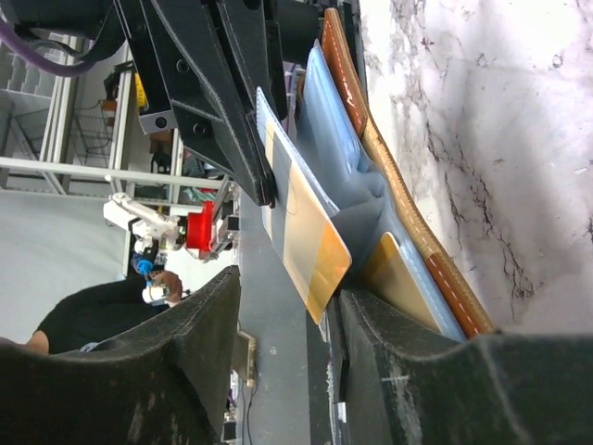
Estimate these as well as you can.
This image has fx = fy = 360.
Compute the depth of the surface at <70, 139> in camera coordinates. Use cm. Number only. 206.3
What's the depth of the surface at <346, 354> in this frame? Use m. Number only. 0.099
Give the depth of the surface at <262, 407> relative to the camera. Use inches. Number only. 21.6
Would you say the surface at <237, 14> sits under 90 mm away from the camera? no
